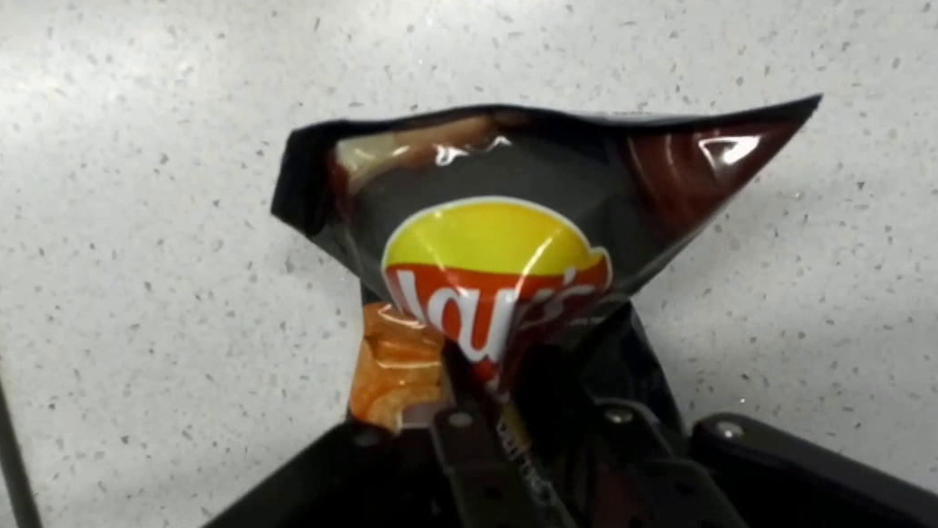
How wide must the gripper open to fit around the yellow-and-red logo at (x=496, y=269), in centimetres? About 3.8 centimetres
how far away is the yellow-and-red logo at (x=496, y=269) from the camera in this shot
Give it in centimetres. About 13.3 centimetres
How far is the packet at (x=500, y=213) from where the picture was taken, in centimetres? About 13.4 centimetres
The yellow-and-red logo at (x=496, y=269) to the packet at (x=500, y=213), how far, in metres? About 0.012 metres
